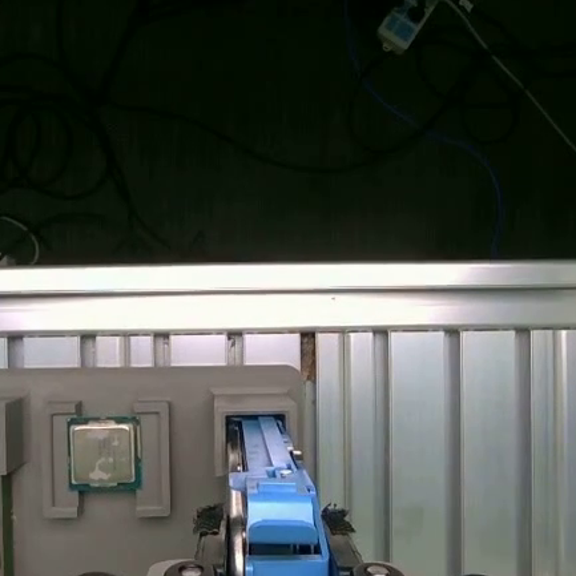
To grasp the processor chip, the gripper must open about 36 mm.
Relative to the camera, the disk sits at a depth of 132 mm.
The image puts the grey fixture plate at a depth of 278 mm.
